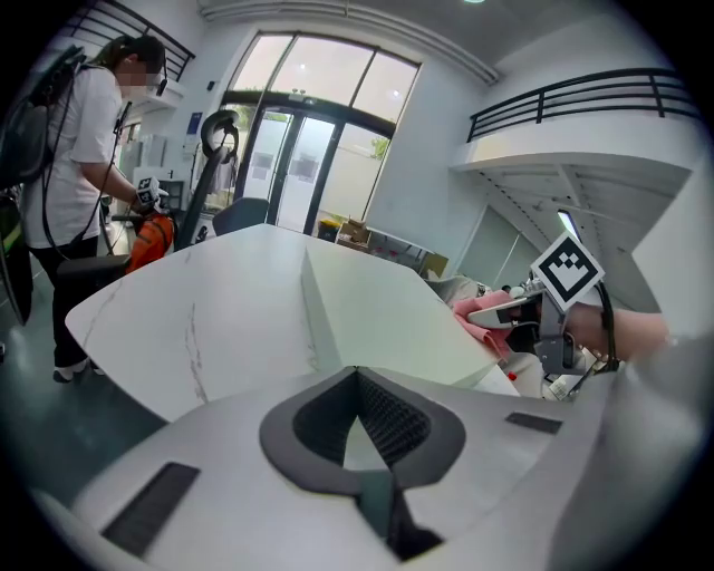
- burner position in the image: Not visible.
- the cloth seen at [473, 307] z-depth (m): 0.24
